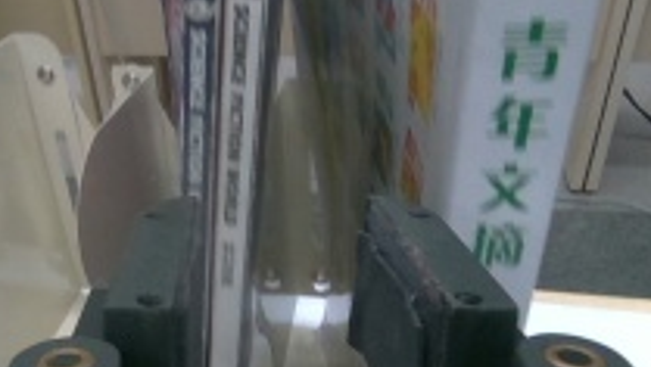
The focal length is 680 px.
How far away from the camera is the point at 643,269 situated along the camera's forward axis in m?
1.46

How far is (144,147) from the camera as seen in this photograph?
31.7 centimetres

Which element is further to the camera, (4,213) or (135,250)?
(4,213)

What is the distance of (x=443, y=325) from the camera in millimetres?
73

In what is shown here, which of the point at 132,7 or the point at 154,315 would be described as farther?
the point at 132,7

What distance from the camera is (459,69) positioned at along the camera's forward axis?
105mm

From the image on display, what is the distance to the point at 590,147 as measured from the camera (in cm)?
164.8

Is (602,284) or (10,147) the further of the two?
(602,284)

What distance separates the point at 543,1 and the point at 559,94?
0.58 inches

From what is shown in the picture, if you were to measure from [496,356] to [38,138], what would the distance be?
0.33 meters

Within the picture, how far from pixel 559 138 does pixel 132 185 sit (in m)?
0.23

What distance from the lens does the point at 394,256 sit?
89 millimetres

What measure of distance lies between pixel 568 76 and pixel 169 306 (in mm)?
67

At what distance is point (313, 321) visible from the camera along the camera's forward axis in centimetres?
38.9

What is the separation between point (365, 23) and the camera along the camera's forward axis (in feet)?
0.60

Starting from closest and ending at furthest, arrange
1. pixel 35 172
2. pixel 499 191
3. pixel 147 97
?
1. pixel 499 191
2. pixel 147 97
3. pixel 35 172

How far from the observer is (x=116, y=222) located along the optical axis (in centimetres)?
29.3

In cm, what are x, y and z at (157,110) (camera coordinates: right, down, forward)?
(-8.4, -3.6, 33.0)

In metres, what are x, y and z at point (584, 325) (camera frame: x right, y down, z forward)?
(0.140, 0.079, 0.396)

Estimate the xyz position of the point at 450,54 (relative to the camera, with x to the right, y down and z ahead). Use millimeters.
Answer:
(19, -20, 112)

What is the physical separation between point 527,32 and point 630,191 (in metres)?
1.73

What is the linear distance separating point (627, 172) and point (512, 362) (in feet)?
6.00

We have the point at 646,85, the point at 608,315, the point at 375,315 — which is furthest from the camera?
the point at 646,85
